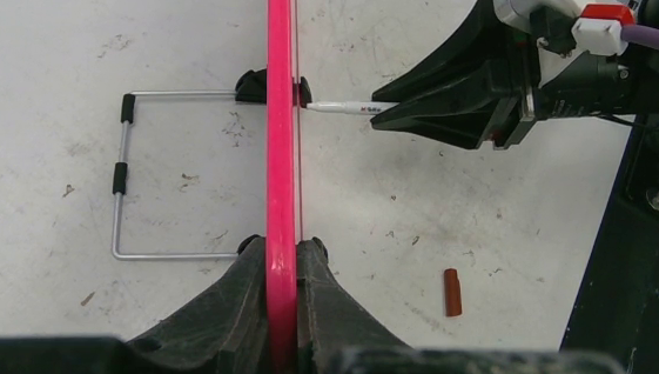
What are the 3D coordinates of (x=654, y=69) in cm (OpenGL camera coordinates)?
(18.2, 6.6, -29.3)

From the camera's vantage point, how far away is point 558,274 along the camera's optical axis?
482mm

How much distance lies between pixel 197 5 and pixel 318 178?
0.738 ft

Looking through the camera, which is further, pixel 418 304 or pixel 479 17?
pixel 418 304

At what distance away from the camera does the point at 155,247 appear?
39.6 cm

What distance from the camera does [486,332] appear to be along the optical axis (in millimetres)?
437

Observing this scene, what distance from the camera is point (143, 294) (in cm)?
37.8

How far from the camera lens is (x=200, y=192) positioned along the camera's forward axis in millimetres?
427

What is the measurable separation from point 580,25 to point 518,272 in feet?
0.969

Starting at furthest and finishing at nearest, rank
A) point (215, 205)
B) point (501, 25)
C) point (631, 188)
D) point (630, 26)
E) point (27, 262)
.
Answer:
1. point (631, 188)
2. point (215, 205)
3. point (27, 262)
4. point (501, 25)
5. point (630, 26)

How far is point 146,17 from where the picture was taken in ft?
1.620

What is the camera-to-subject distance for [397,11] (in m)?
0.587

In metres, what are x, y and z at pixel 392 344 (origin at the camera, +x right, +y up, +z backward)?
(0.009, -0.024, -0.077)

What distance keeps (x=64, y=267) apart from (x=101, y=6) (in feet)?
0.869

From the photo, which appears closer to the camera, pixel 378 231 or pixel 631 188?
pixel 378 231

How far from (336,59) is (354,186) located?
14.7 cm

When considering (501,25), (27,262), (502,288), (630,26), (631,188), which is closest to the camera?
(630,26)

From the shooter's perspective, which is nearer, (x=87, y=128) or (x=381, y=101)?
(x=381, y=101)

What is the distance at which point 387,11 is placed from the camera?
583 millimetres

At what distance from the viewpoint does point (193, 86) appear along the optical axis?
0.471m

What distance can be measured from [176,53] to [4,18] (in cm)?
16.0

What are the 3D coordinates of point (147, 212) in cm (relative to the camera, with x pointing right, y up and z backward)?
(-14.9, -2.1, -40.7)

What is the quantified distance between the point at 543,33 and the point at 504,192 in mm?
292
